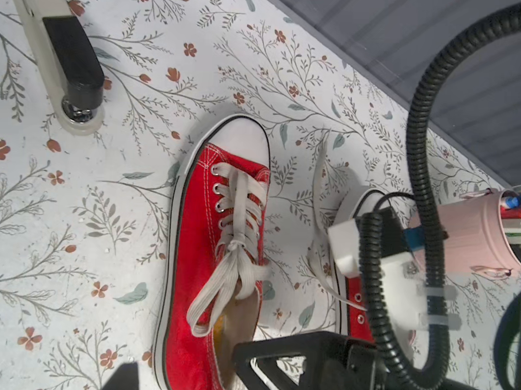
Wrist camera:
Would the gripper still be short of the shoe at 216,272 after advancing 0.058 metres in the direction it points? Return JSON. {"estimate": true}
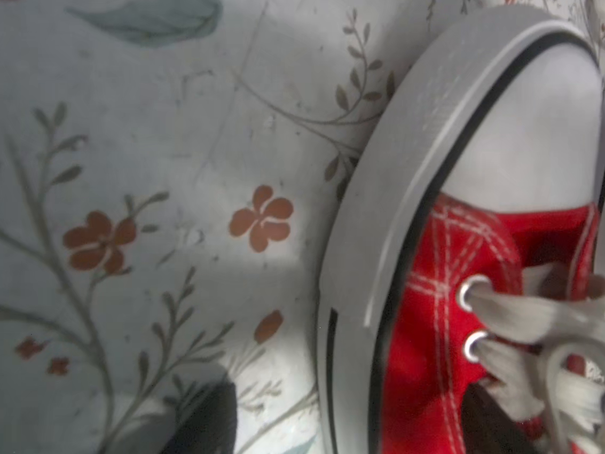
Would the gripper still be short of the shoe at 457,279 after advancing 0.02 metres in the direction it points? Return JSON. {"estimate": false}
